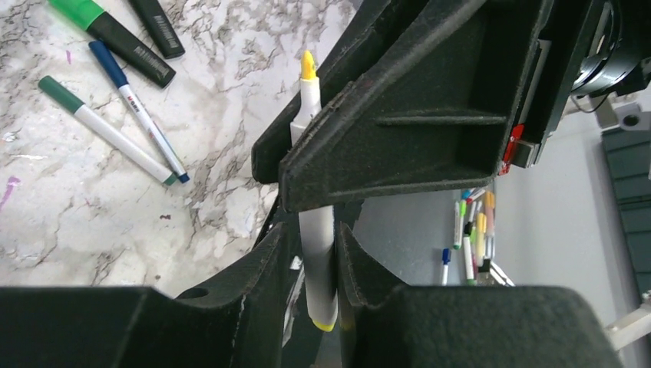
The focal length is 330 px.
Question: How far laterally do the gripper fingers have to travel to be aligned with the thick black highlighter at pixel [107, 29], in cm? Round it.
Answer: Left 19 cm.

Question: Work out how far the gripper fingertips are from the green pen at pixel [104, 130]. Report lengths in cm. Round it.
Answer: Approximately 23 cm.

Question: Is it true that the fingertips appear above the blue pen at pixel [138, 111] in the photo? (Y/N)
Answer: N.

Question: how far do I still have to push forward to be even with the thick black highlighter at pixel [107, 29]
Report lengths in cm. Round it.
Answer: Approximately 21 cm.

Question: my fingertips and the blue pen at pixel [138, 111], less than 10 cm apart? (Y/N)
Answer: N.

